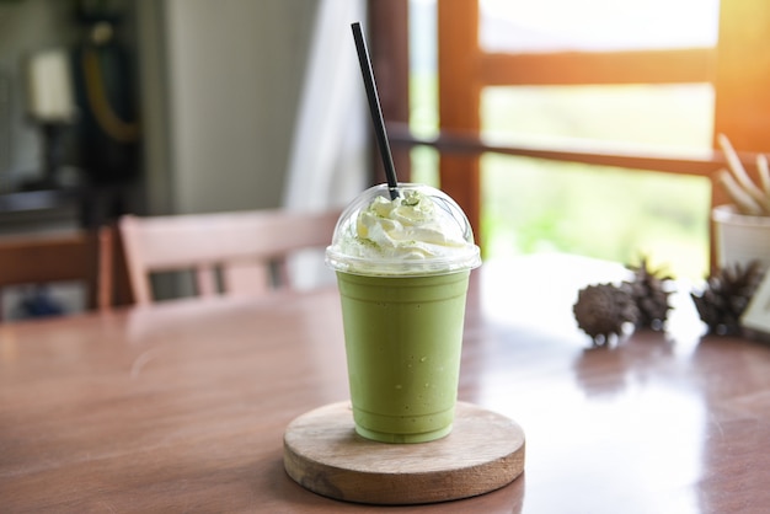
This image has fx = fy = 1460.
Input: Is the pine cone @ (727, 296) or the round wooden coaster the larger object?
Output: The round wooden coaster.
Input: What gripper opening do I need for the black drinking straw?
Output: Approx. 0.7 centimetres.
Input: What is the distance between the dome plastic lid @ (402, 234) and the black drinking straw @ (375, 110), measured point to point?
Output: Approx. 7.9 centimetres.
